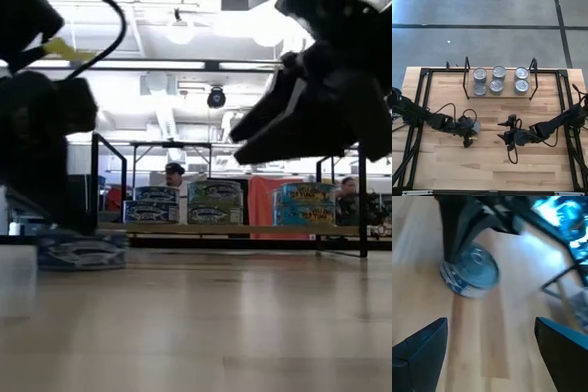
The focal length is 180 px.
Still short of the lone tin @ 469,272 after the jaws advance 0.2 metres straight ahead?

no

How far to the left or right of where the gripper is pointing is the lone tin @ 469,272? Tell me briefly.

Looks like 0.021 metres to the left.

